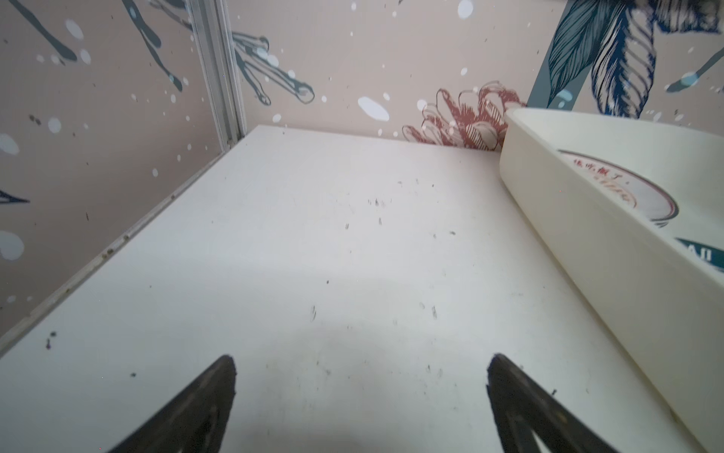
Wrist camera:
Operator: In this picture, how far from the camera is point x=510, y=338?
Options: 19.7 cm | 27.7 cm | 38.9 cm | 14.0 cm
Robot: 19.7 cm
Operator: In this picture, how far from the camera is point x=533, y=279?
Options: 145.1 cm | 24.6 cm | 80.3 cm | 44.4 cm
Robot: 24.6 cm
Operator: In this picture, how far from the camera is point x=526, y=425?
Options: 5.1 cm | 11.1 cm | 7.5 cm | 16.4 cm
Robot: 7.5 cm
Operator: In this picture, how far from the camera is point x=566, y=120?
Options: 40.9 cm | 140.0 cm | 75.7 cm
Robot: 40.9 cm
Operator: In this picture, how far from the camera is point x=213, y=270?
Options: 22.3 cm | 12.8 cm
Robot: 22.3 cm
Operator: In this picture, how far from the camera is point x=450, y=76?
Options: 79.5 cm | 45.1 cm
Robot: 45.1 cm
